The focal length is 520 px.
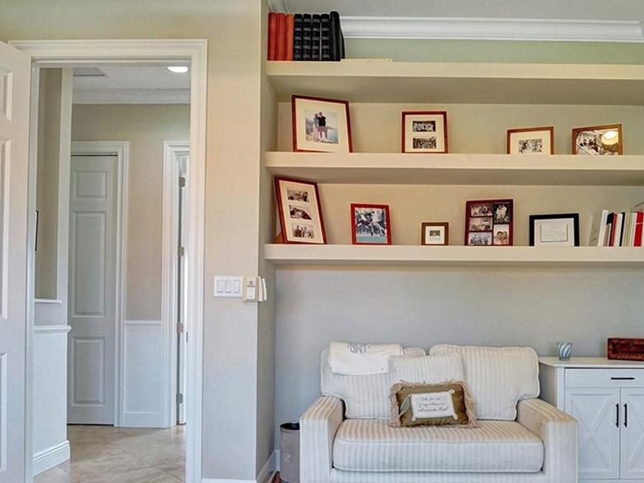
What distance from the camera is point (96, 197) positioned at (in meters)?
4.71

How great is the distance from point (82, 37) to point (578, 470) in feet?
11.1

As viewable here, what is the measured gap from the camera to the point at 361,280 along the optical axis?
325 centimetres

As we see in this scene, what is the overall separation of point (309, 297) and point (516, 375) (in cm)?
133

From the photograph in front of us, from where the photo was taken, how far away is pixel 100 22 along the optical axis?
2999mm

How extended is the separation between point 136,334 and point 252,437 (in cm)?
221

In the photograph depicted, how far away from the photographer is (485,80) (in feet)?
9.73

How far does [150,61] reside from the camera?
2945 mm

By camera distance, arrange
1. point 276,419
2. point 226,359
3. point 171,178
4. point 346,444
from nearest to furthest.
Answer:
point 346,444
point 226,359
point 276,419
point 171,178

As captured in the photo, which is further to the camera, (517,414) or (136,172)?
(136,172)

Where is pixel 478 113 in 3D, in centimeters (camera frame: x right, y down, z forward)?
(100, -79, 332)

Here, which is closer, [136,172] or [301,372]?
[301,372]

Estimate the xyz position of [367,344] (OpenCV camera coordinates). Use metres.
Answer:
(0.29, 0.64, 3.13)

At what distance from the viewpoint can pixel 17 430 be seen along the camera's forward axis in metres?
2.73

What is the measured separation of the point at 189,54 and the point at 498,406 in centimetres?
244

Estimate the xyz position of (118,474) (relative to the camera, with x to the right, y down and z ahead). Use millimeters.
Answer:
(-1218, 1428, 3176)

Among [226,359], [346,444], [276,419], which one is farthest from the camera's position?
[276,419]

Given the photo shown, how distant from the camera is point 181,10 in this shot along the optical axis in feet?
9.68

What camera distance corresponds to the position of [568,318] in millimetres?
3094

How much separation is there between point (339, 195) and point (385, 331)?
90 centimetres

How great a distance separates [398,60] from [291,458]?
246 centimetres

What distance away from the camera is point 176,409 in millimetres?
4417
